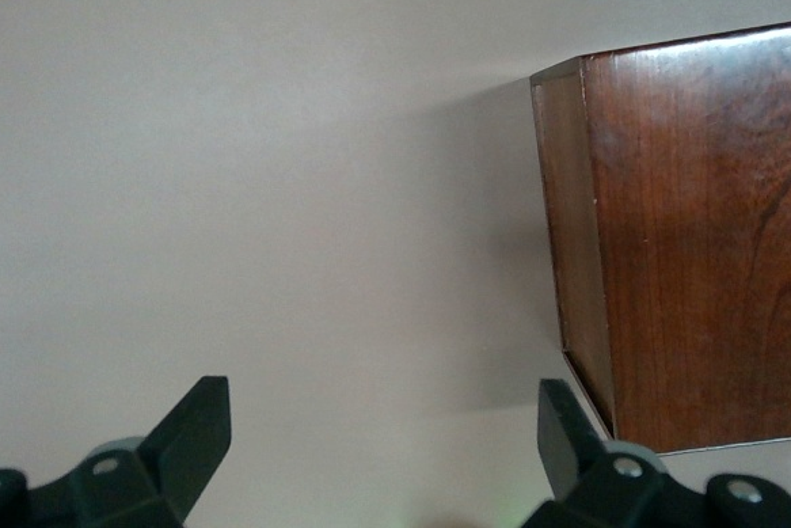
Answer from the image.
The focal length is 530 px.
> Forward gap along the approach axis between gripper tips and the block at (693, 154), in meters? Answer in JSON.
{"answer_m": 0.250}
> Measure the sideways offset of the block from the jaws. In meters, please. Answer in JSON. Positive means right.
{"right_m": 0.225}
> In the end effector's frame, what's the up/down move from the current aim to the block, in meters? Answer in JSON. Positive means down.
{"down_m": -0.083}
